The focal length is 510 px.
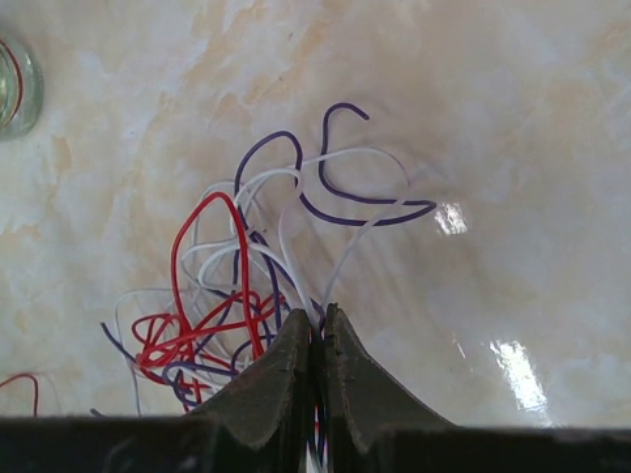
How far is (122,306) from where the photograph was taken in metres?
0.277

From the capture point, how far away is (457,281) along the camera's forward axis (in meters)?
0.194

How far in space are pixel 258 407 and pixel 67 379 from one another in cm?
27.1

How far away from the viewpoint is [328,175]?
21.2 centimetres

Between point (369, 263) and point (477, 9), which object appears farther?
point (369, 263)

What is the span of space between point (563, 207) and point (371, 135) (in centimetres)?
7.6

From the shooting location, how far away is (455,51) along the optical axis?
0.184 meters

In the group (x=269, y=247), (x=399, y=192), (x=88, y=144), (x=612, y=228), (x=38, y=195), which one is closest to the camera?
(x=612, y=228)

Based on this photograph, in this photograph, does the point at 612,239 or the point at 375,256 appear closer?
the point at 612,239

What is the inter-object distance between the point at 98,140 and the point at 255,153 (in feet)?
0.314

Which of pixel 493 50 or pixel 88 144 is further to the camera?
pixel 88 144

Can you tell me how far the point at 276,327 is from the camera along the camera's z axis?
23.2 cm

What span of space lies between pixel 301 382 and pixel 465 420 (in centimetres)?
13.2

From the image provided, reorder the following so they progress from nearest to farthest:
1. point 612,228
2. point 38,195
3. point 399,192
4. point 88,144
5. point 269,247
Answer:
1. point 612,228
2. point 399,192
3. point 269,247
4. point 88,144
5. point 38,195

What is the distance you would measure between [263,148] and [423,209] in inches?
2.98

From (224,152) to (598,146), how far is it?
5.97 inches

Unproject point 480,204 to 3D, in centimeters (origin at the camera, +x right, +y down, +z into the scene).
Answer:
(6.1, -1.2, 18.7)

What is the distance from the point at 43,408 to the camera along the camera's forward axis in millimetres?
320

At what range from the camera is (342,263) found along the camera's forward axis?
0.215 metres

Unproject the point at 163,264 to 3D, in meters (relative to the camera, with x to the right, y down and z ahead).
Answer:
(-0.076, 0.014, 0.259)

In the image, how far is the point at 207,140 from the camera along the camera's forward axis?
23.7cm

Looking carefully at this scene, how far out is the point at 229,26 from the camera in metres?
0.225

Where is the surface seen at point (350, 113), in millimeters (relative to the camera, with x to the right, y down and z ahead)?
(14, -49, 205)
